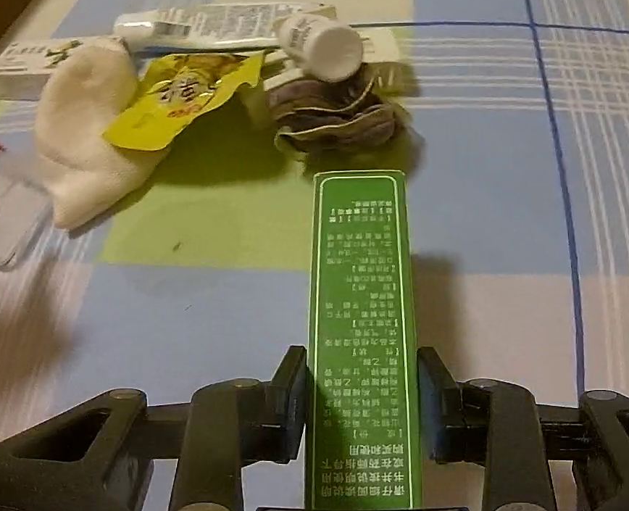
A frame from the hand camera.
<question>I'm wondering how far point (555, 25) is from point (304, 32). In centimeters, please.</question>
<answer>16.4 centimetres</answer>
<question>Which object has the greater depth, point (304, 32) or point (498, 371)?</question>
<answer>Point (304, 32)</answer>
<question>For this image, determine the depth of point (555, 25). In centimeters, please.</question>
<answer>28.2 centimetres</answer>
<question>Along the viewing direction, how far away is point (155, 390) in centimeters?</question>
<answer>21.0 centimetres</answer>
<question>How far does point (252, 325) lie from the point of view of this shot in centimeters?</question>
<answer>21.8 centimetres</answer>
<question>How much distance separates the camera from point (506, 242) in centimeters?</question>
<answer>21.7 centimetres</answer>
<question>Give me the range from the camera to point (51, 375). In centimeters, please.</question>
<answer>22.1 centimetres</answer>
